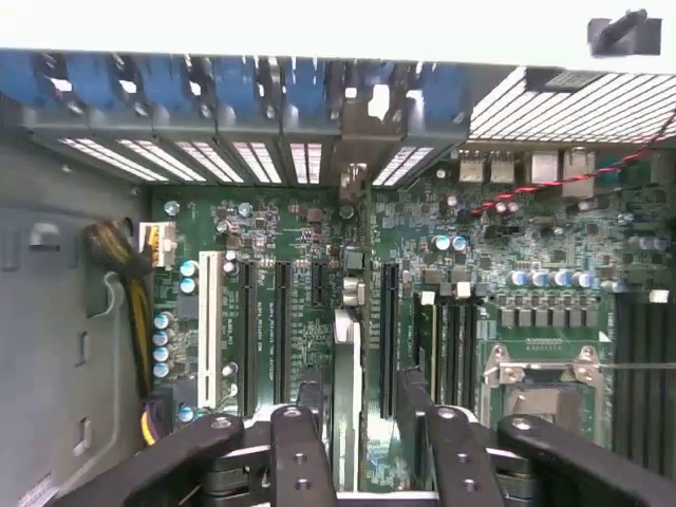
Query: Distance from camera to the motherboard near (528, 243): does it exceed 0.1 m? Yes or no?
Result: Yes.
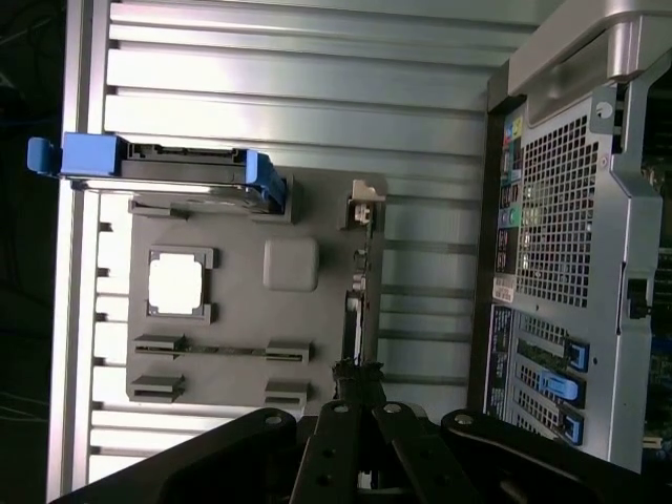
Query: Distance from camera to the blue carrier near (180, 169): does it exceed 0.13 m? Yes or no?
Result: Yes.
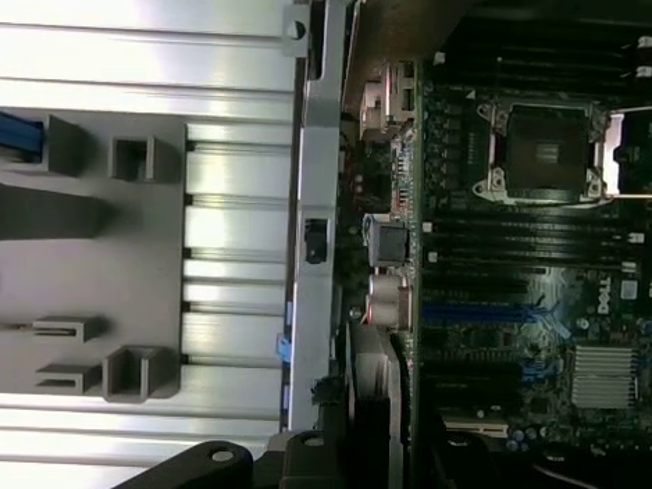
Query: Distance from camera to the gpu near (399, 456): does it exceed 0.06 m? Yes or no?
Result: Yes.
